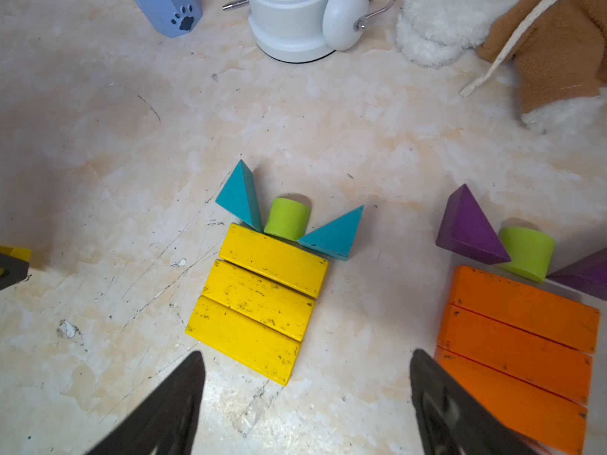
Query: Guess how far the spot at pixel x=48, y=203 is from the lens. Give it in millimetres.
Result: 267
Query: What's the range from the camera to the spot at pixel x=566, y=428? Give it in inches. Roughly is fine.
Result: 6
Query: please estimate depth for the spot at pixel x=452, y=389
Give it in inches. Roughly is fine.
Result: 3
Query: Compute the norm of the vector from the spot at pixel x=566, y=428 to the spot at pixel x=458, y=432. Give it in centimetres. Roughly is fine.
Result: 16
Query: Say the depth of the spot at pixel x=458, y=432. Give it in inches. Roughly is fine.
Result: 3
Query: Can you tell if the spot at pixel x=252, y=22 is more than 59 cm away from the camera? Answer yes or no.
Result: No.
